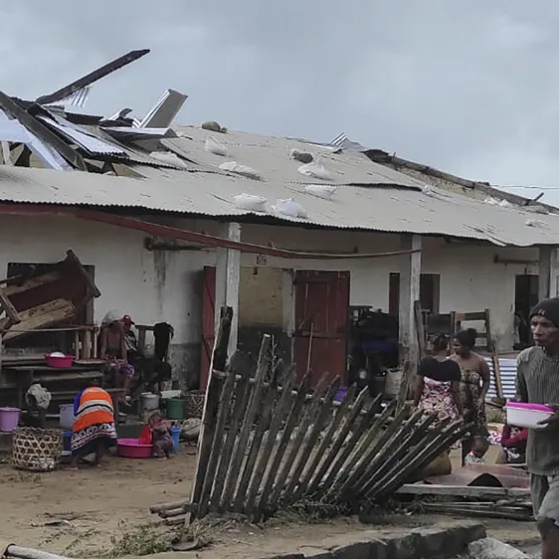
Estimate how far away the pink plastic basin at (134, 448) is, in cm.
1132.8
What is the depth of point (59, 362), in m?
11.758
